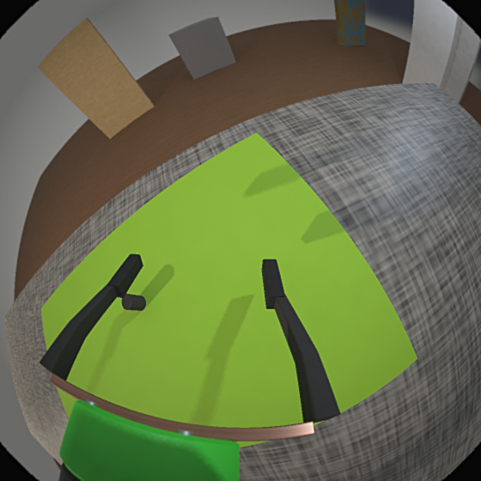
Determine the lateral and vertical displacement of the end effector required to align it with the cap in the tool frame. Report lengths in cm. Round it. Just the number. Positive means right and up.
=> -8, -5
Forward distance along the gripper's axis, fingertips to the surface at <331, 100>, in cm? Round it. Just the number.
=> 17
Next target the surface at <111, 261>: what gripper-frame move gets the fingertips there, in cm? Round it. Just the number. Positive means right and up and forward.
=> -15, -5, 6
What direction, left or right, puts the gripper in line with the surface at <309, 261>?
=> right
